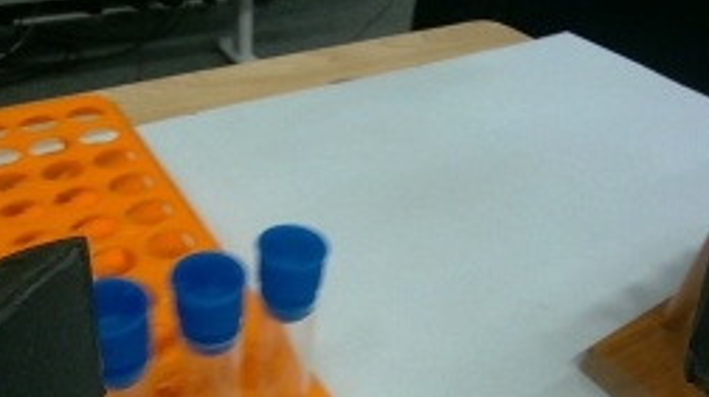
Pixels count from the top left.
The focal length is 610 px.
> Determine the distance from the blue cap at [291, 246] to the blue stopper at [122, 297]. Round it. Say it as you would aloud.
Four centimetres.
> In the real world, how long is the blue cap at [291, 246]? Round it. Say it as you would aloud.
Two centimetres.
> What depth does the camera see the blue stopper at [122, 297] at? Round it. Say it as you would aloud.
Twelve centimetres.
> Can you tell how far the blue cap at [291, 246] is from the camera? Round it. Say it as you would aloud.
Fourteen centimetres.
